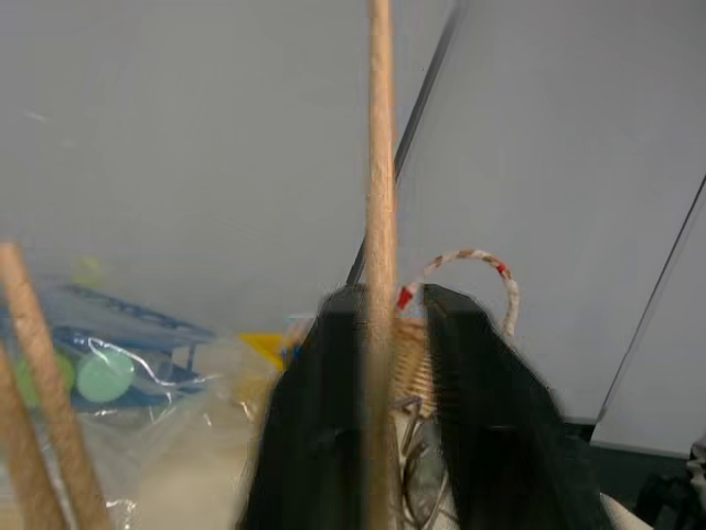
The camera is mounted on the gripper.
Question: How much more remote from the camera is the surface at x=97, y=500 than the surface at x=456, y=296 in mm?
Answer: Approx. 28 mm

Question: What distance separates the upright stick at x=380, y=166 from the surface at x=276, y=228 in mm?
Answer: Approx. 719 mm

Question: What's the depth to the upright stick at x=380, y=166 in mm?
Answer: Approx. 96 mm

Question: Who's farther from the camera here, the surface at x=276, y=228 or the surface at x=460, y=489?
Answer: The surface at x=276, y=228

Question: Based on this photo, what's the distance between the surface at x=502, y=353 and the surface at x=456, y=296 in mm?
Answer: Approx. 17 mm

